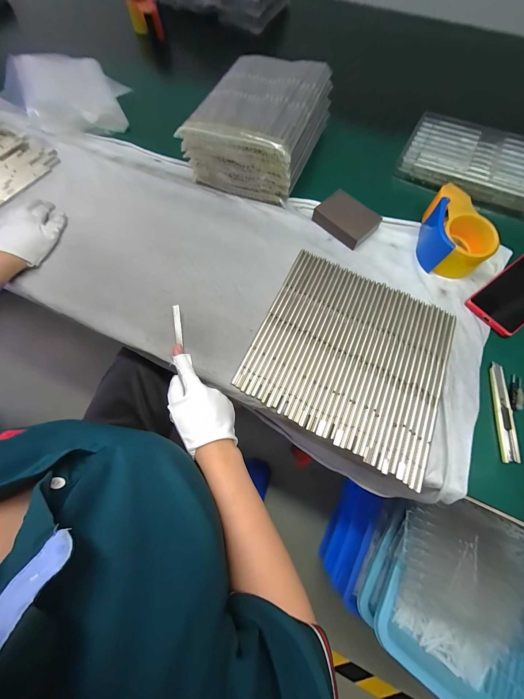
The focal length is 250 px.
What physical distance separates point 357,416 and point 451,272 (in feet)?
0.945

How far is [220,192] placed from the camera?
480 millimetres

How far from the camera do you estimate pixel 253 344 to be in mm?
367

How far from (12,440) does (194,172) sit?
0.490m

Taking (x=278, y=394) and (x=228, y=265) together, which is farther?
(x=228, y=265)

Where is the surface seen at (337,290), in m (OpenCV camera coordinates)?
(0.119, -0.093, 0.398)

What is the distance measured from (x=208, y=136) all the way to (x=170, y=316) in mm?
282

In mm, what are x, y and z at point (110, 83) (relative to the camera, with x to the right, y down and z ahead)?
(-321, -561, 530)

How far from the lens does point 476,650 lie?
47.6 centimetres

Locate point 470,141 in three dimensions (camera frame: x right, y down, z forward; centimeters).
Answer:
(38.8, -38.8, 46.9)

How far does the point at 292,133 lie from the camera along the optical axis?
15.04 inches

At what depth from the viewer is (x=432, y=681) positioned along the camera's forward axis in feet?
1.401

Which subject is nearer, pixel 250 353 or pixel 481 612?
pixel 250 353

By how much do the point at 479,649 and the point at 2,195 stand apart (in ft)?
3.992

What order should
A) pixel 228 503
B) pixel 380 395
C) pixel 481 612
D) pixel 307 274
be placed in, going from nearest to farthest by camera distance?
pixel 228 503, pixel 380 395, pixel 307 274, pixel 481 612

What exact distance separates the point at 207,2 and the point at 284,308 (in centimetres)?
83.9

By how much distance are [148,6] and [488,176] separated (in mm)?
829

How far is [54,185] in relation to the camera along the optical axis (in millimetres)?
476

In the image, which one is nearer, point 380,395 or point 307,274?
point 380,395

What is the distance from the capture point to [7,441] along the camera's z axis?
215 millimetres

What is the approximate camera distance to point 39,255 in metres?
0.396

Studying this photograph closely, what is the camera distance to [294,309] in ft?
1.272

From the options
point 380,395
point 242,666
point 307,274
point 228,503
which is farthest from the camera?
point 307,274
